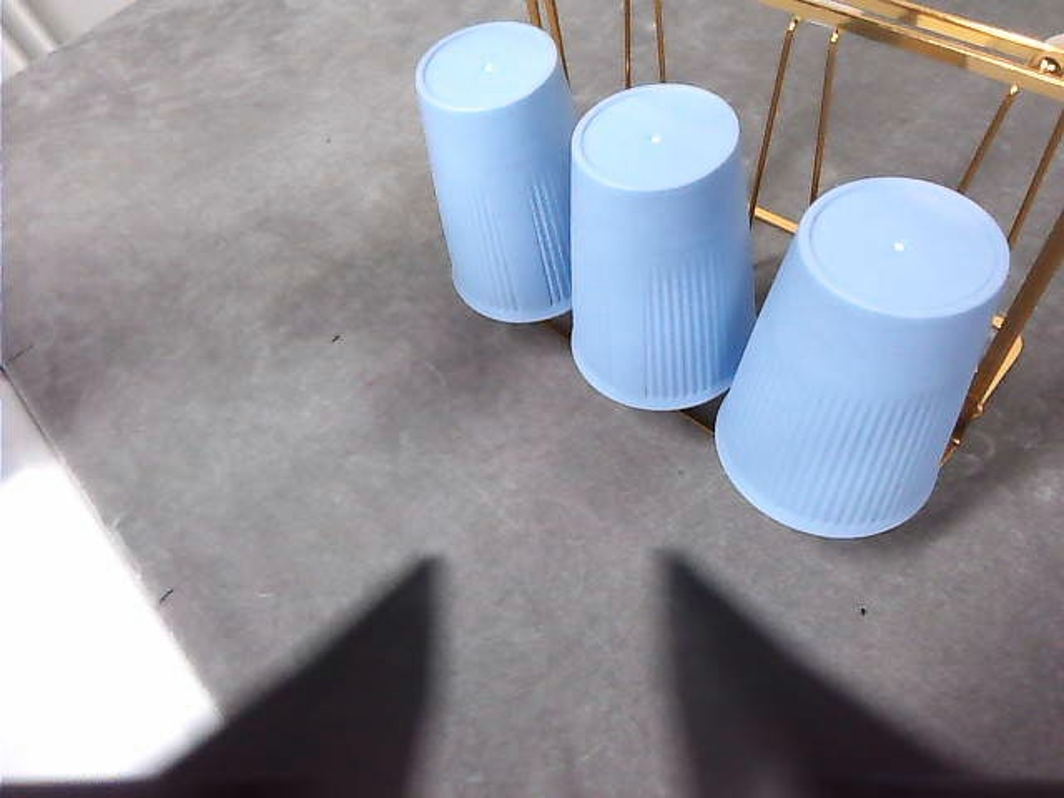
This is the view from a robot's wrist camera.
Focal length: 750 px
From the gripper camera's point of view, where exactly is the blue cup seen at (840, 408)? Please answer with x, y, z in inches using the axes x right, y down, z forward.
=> 3.2, 0.1, 8.2
